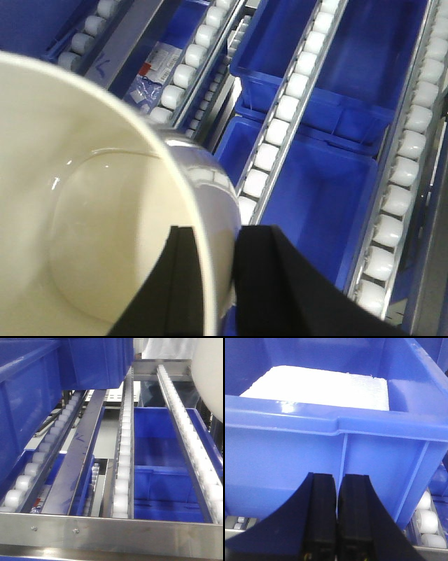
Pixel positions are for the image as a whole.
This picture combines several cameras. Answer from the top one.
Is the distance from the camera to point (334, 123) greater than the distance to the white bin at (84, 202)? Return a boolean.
true

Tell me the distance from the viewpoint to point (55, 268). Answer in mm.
I'd say 169 mm.

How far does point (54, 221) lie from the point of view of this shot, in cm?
Approximately 17.2 cm.

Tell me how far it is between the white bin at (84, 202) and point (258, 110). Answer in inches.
My estimate is 25.4 in.

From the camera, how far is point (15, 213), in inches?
Roughly 6.1 in.

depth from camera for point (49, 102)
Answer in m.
Roughly 0.125 m from the viewpoint.

